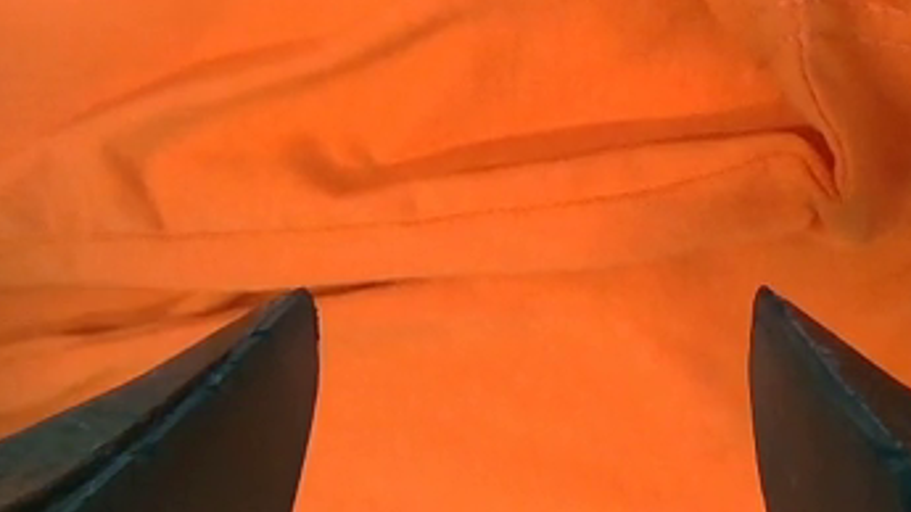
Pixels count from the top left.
[INFO] Euclidean distance to the orange cloth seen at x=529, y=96 from fingertips (centimeters): 9
